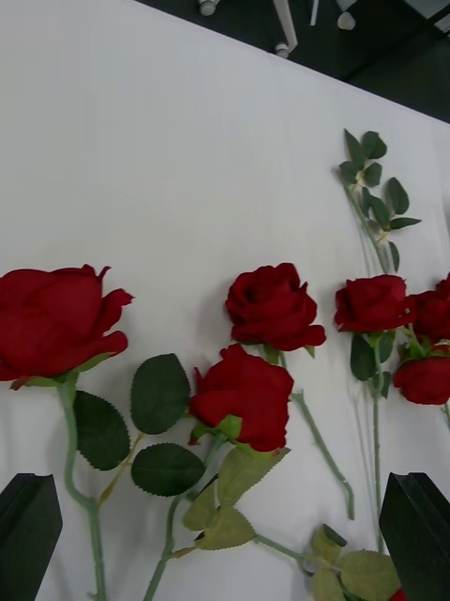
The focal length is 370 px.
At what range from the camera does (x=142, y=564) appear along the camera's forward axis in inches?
10.51

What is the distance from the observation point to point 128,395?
27.7cm

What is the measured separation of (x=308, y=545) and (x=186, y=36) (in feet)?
1.71

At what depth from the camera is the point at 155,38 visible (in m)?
0.33

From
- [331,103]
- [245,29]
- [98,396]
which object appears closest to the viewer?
[98,396]

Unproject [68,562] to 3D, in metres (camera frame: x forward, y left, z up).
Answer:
(0.239, 0.101, -0.173)

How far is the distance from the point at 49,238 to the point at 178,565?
10.51 inches

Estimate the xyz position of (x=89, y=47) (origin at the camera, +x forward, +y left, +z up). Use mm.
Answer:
(292, 107, 204)

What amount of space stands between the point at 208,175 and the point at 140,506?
288mm

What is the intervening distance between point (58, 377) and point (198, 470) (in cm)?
12.2

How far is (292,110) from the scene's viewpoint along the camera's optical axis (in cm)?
44.0

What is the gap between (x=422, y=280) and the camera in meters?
0.59

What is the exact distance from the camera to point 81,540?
245 millimetres

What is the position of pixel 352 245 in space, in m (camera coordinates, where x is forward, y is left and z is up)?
(0.480, -0.169, 0.072)

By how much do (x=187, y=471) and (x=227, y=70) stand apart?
38.3cm

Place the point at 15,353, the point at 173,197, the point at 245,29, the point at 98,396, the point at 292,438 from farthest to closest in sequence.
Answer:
the point at 245,29, the point at 292,438, the point at 173,197, the point at 98,396, the point at 15,353

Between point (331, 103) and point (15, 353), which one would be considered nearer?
point (15, 353)

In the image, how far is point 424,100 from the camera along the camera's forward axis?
8.358 ft

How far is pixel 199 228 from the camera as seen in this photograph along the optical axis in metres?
0.34

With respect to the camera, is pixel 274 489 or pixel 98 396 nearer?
pixel 98 396

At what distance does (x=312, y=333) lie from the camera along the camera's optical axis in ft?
1.06

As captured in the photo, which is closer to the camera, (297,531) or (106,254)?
(106,254)

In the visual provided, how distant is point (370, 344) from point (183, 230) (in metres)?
0.26
